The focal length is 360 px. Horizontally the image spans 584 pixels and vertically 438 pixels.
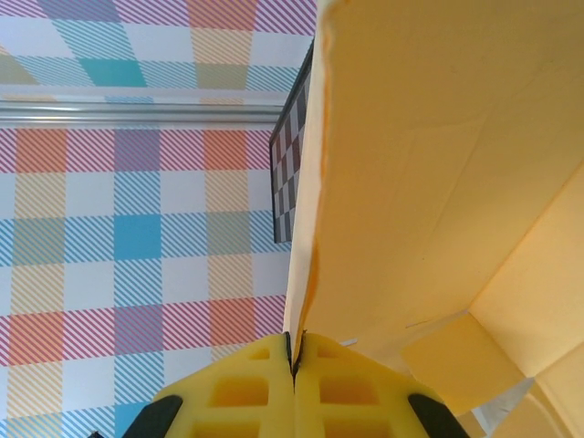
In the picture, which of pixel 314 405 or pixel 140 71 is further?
pixel 140 71

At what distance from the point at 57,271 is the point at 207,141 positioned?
375mm

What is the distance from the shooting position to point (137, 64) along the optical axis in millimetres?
568

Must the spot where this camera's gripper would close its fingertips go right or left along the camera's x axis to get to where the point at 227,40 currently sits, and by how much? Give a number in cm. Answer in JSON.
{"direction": "left", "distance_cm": 8.9}

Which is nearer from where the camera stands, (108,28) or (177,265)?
(108,28)

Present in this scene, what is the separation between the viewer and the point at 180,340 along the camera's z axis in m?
0.677

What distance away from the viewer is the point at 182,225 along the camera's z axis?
710 mm

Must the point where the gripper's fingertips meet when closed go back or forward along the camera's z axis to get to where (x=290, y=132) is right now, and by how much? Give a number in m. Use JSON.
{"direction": "forward", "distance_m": 0.362}

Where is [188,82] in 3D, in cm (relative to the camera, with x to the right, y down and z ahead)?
(-17.7, -24.5, 63.5)

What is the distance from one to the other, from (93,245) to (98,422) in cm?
31.8

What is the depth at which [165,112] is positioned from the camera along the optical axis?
0.710 metres

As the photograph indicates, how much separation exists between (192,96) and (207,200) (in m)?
0.203

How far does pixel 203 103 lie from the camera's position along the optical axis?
0.716 m

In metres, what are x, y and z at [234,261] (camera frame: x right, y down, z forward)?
(-0.106, 0.082, 0.718)

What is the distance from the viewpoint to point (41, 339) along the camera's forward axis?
2.082ft

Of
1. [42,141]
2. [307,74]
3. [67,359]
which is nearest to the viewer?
[307,74]

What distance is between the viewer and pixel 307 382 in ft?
0.219

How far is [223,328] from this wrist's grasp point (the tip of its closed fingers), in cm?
64.0

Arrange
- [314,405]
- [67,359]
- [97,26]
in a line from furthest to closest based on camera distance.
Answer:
[67,359]
[97,26]
[314,405]

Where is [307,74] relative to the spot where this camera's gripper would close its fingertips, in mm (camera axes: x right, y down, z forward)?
(18, -181, 265)

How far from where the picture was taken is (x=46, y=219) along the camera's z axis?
0.665 m

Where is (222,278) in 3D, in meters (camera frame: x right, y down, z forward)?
(-0.130, 0.116, 0.709)

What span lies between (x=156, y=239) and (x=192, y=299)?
0.137 m

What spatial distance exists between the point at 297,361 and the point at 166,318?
0.667m

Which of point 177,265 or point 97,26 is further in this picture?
point 177,265

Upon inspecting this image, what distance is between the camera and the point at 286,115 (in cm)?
47.4

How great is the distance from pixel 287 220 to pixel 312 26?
0.897 feet
